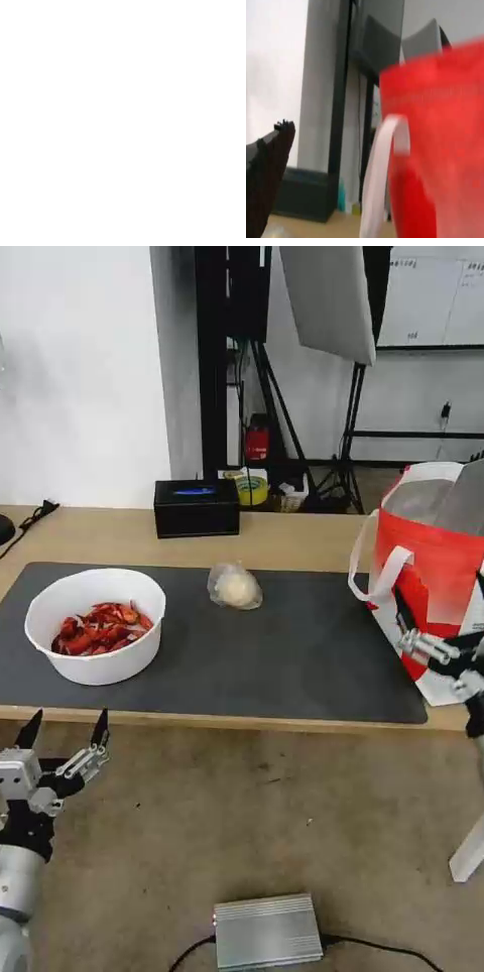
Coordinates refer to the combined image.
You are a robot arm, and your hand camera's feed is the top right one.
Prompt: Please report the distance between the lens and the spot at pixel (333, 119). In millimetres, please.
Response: about 958 mm

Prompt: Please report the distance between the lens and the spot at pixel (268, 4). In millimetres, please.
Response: about 901 mm

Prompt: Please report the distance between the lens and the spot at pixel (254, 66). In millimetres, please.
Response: about 915 mm

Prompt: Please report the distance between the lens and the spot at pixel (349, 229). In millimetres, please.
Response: about 683 mm

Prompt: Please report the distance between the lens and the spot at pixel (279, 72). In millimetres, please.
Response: about 889 mm

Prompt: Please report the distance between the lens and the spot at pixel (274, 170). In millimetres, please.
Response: about 105 mm

